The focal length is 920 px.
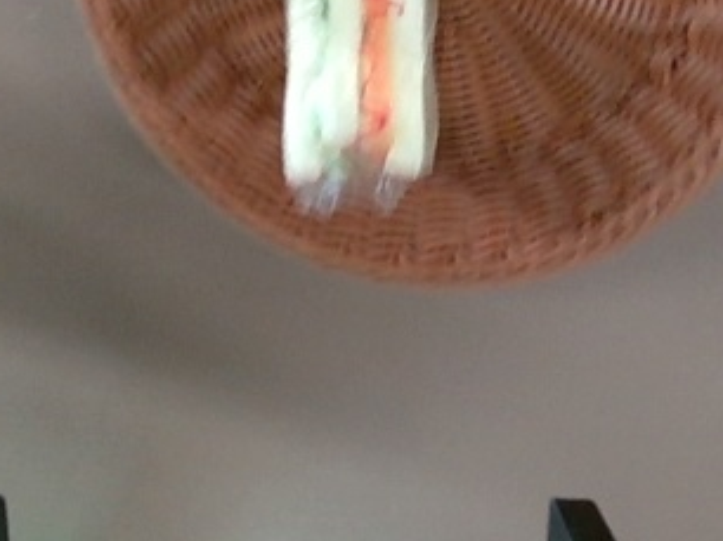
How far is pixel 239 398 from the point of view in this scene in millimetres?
530

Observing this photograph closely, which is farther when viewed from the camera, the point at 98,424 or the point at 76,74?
the point at 98,424

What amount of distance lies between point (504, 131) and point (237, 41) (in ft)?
0.424

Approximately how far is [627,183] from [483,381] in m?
0.156

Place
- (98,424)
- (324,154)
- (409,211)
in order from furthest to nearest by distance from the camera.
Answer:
(98,424) → (409,211) → (324,154)

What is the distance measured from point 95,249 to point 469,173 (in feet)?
0.679

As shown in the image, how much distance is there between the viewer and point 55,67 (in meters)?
0.445

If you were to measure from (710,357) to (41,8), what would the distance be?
379 millimetres

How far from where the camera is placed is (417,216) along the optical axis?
0.425 meters

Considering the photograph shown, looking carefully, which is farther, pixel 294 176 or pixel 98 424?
pixel 98 424

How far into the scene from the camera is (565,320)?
47.9cm

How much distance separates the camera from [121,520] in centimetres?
59.0

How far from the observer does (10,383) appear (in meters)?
0.546

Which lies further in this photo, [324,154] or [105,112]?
[105,112]

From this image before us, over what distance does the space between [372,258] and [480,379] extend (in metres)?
0.124

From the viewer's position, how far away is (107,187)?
0.474 metres

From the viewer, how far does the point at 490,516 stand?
55.0 centimetres

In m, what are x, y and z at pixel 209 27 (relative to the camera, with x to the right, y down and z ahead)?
(-0.070, -0.112, 0.413)

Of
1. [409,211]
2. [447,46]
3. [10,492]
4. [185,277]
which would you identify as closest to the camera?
[447,46]

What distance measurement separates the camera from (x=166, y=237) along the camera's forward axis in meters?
0.485

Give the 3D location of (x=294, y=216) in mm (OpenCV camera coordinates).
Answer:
(-31, -25, 416)

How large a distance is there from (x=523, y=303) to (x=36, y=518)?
0.349 m

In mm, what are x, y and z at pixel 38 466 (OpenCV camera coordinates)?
(-201, 122, 576)
